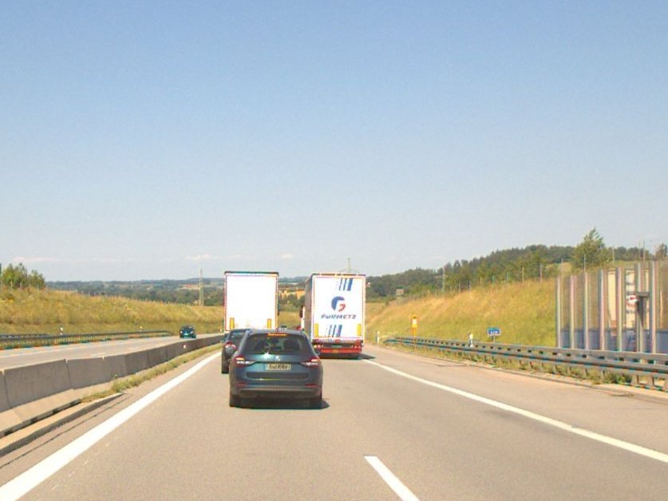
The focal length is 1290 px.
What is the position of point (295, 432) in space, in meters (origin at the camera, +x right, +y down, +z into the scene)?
(-0.55, 2.51, 18.48)

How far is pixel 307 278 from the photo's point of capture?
6120 centimetres

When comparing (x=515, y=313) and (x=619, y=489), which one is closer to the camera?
(x=619, y=489)

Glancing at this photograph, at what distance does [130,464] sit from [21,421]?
13.9 feet

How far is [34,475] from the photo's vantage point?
42.1ft

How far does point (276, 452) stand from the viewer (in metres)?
15.6

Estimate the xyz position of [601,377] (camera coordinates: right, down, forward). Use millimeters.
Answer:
(7241, 3311, 35178)

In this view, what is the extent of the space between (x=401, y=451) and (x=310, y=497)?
4772 millimetres

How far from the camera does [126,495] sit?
11438 mm

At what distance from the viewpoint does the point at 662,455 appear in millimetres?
16047

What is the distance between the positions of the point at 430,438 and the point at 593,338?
1017 inches

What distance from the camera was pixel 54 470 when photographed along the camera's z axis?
43.9 ft

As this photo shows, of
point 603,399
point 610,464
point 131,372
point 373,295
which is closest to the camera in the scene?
point 610,464

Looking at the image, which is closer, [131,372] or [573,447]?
[573,447]

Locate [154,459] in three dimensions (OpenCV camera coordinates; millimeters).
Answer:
(-2055, 2280, 14593)

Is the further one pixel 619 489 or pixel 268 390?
pixel 268 390

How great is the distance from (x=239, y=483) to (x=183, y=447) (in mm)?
3522

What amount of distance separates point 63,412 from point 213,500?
1005 centimetres

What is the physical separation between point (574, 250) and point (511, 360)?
99.1 feet

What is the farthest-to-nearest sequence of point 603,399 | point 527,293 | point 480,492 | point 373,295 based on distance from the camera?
point 527,293 → point 373,295 → point 603,399 → point 480,492

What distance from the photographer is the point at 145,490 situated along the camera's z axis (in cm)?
1181

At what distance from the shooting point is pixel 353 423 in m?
20.5

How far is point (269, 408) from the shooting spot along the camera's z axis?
942 inches
